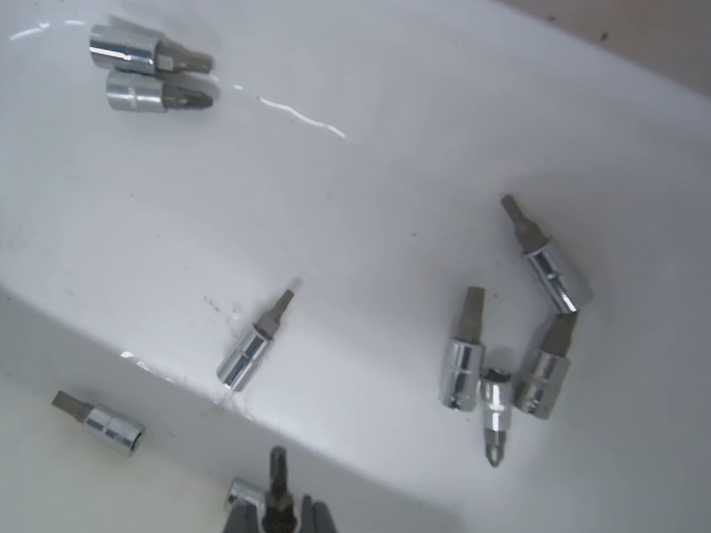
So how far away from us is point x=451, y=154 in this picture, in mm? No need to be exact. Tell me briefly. 138 millimeters from the camera.
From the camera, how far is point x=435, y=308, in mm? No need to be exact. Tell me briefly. About 146 millimeters from the camera.
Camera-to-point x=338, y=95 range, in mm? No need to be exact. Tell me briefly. Around 133 millimeters.
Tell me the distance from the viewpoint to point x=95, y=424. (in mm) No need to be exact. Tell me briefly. Looks like 137 millimeters.
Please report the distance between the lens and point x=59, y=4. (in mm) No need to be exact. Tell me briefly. 120 millimeters from the camera.
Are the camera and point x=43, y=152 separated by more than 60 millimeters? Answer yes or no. yes
